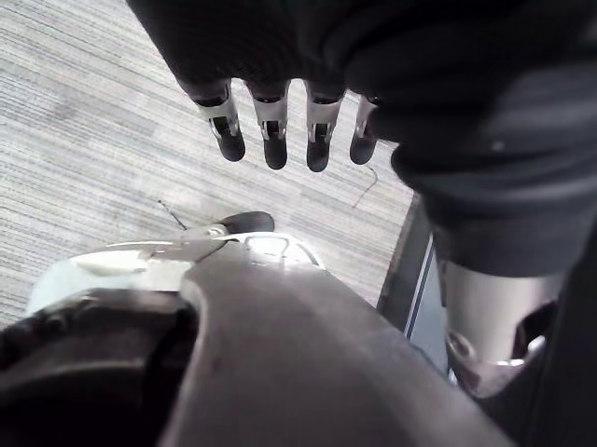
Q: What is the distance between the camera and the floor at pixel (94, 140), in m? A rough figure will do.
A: 0.52
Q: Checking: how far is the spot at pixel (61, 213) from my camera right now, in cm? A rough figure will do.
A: 50
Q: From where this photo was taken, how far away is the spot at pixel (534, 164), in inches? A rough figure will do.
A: 2
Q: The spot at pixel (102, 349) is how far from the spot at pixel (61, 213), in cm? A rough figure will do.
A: 59
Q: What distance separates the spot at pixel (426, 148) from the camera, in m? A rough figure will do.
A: 0.06
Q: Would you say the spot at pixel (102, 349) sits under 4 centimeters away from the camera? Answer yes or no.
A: no
